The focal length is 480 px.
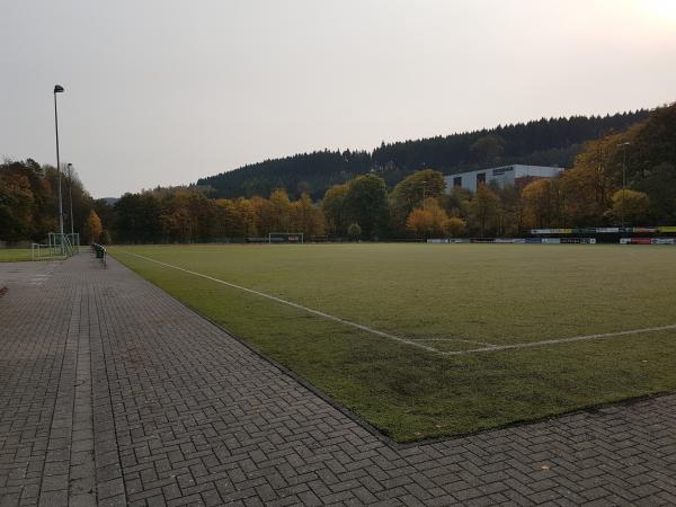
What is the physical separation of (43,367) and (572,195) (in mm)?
79644

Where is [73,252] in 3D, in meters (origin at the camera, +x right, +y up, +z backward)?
(-27.76, 0.06, -50.81)

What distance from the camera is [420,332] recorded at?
8406 millimetres

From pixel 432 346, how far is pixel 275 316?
13.5 ft

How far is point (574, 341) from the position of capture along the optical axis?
7.54m

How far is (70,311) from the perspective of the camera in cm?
1188

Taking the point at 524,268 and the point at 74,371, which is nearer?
the point at 74,371

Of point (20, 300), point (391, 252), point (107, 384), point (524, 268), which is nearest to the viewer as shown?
point (107, 384)

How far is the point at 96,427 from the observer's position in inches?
183

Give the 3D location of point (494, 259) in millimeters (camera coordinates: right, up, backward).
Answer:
(9494, -377, -29422)

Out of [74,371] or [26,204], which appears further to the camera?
[26,204]

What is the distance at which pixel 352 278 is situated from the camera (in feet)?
61.2

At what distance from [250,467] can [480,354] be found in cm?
415

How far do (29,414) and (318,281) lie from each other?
13110 mm

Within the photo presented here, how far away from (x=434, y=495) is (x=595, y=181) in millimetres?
80250

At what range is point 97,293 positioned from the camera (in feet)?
50.5

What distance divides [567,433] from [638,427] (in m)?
0.70

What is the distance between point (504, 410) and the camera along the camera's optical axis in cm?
473

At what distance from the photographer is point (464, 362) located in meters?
6.49

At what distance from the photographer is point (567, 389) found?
5.32 metres

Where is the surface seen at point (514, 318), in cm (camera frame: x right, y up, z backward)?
(351, -129, -962)

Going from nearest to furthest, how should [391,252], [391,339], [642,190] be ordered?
[391,339], [391,252], [642,190]

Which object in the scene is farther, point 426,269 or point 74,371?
point 426,269
